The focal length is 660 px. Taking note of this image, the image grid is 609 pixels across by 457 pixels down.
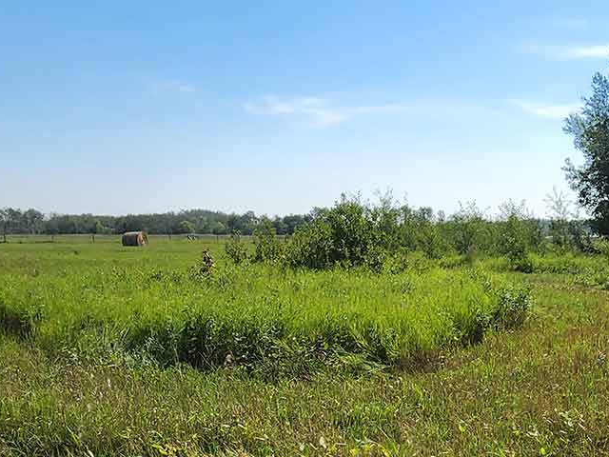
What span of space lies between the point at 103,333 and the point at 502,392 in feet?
16.9

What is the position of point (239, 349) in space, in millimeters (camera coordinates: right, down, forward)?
(-643, 1365, 7776)

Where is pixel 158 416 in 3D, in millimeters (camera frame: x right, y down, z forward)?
(-1032, 1431, 5413)

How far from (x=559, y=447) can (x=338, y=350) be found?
135 inches

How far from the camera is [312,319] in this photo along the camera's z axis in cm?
810

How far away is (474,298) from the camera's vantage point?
921 centimetres

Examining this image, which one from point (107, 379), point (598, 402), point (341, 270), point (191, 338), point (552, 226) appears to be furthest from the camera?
point (552, 226)

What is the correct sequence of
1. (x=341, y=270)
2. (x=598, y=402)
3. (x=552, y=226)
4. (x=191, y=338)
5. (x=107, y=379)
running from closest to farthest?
1. (x=598, y=402)
2. (x=107, y=379)
3. (x=191, y=338)
4. (x=341, y=270)
5. (x=552, y=226)

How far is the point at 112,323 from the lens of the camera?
9.12 m

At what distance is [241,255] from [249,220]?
4.84 feet

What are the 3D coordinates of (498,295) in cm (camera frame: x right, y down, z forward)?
(296, 103, 965)

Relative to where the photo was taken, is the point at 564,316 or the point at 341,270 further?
the point at 341,270

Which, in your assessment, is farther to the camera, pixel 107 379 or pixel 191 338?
pixel 191 338

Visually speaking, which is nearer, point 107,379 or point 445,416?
point 445,416

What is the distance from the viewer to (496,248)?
30029mm

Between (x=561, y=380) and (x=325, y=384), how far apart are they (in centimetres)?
222

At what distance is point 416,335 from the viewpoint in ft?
24.8

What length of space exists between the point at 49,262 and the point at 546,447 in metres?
29.1

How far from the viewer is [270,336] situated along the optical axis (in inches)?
301

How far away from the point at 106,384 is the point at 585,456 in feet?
14.4

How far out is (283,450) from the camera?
452 centimetres

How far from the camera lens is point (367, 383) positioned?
249 inches

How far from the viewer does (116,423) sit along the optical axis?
528 cm
